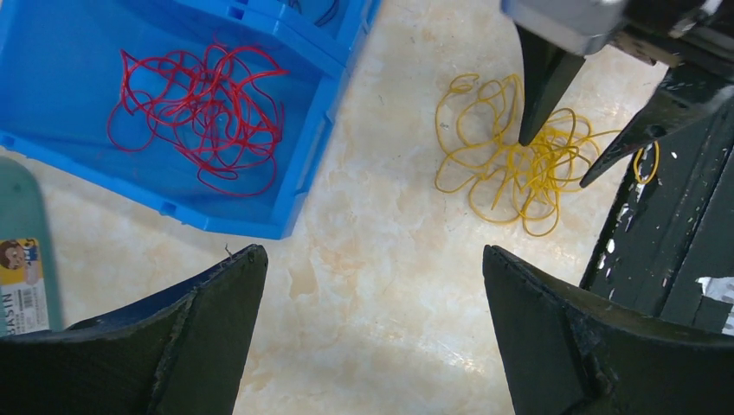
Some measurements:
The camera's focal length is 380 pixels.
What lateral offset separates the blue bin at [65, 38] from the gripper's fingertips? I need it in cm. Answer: Left by 25 centimetres.
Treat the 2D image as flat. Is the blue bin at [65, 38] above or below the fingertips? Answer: Above.
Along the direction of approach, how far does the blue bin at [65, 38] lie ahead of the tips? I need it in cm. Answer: 22 centimetres.
